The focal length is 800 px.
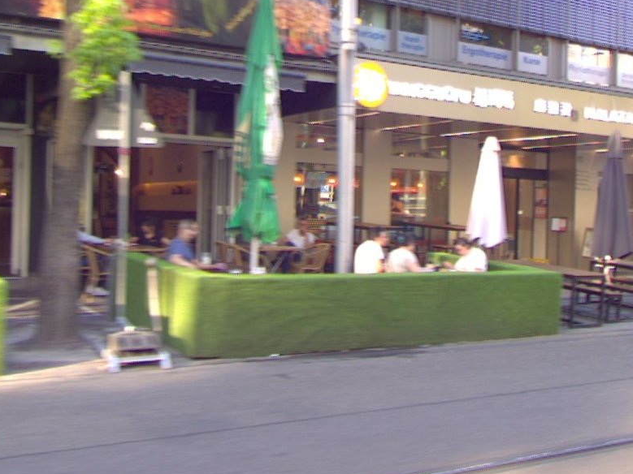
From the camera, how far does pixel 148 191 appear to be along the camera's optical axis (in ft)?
60.4

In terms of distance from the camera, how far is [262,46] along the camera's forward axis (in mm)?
10107

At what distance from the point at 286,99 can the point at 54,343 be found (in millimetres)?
6847

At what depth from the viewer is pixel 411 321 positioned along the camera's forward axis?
9.78m

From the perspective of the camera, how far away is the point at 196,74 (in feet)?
36.3

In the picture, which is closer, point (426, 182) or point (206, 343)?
point (206, 343)

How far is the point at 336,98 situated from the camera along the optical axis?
38.5 ft

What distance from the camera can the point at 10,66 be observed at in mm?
12094

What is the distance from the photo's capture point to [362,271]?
9341 millimetres

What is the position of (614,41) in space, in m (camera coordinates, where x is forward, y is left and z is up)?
(19.67, -7.21, 4.56)

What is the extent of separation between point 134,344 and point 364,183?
8.74 meters

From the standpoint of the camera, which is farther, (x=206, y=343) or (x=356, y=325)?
(x=356, y=325)

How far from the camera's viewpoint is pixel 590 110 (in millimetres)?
15696

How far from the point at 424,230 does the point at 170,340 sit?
9.79m

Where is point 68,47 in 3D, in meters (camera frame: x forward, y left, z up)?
(7.72, 2.44, 1.80)

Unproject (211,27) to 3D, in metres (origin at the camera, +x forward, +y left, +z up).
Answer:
(11.63, 1.54, 2.98)

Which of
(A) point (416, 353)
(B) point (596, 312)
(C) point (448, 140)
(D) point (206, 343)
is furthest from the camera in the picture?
(C) point (448, 140)

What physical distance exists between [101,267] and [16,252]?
6.92 feet

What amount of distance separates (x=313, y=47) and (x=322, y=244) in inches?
127

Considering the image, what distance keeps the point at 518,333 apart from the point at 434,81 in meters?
4.82

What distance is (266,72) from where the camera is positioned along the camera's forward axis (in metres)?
10.1

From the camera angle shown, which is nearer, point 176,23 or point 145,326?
point 145,326

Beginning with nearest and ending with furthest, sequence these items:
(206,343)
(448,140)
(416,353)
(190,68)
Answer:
(206,343), (416,353), (190,68), (448,140)
